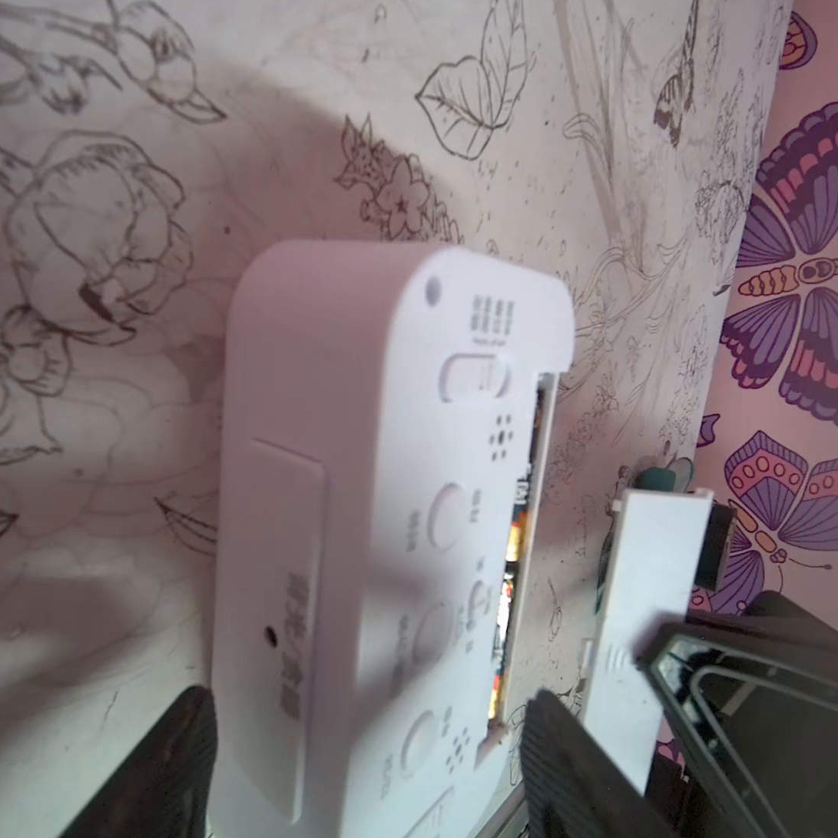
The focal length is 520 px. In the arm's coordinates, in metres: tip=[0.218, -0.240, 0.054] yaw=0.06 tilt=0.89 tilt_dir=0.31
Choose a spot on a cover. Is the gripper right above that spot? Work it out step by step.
Cover: pixel (649, 564)
Spot straight below the gripper: (372, 719)
Error right in the picture ≈ 0.093 m
Error up in the picture ≈ -0.002 m
Picture right, in the arm's axes = (cos(yaw), sin(yaw)) = (cos(0.06), sin(0.06)) = (0.998, 0.060)
Picture up, in the arm's axes = (-sin(yaw), cos(yaw)) = (-0.060, 0.998)
Move = error right × picture right + error up × picture up = 0.093 × (0.998, 0.060) + (-0.002) × (-0.060, 0.998) = (0.093, 0.004) m
Target = tip + move = (0.218, -0.240) + (0.093, 0.004) = (0.311, -0.236) m
Length of the move = √(0.093² + 0.004²) = 0.093 m
Lined up (within 0.02 m)? 0.093 ≥ 0.02, so no
